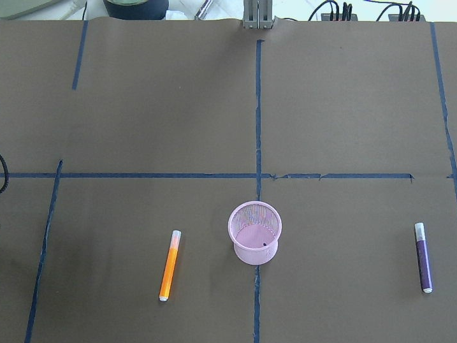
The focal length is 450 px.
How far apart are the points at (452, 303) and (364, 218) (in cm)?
22.1
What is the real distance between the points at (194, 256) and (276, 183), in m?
0.220
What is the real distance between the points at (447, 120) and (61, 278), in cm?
83.4
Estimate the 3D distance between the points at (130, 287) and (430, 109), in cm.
71.6
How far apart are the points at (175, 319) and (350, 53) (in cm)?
70.0
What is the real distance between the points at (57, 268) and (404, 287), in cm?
64.2
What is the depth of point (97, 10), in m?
1.181
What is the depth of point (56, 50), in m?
1.005
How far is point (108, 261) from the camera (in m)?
0.829
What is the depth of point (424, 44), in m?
1.020
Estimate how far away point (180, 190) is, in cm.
88.8
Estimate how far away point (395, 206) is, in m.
0.879
